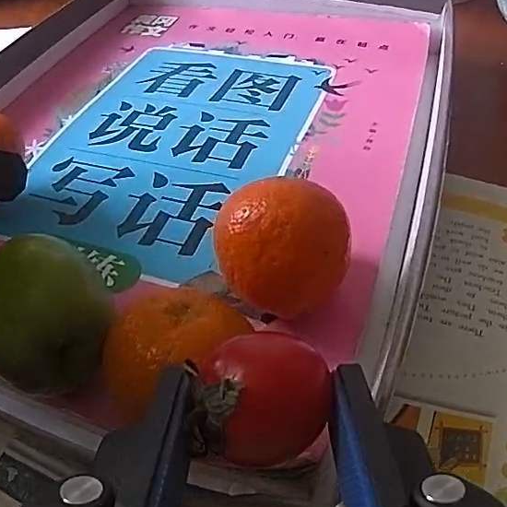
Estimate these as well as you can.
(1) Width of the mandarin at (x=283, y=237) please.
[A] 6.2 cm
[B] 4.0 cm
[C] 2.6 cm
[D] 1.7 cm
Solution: B
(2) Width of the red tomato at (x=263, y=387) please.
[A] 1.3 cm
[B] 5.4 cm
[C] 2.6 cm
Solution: C
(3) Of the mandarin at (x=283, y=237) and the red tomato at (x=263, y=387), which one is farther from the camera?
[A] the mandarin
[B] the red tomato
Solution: A
